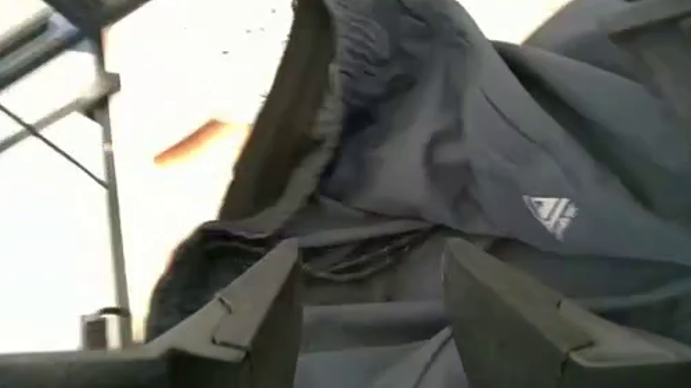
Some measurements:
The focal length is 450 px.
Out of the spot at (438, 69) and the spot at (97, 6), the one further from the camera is the spot at (97, 6).
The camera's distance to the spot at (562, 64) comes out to 0.257 m.
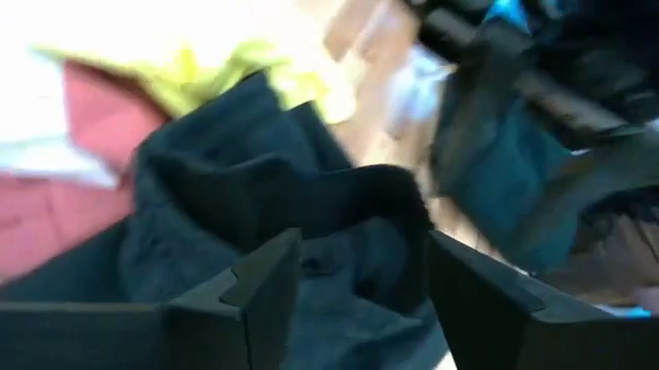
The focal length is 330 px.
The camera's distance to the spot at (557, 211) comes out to 0.167 m.
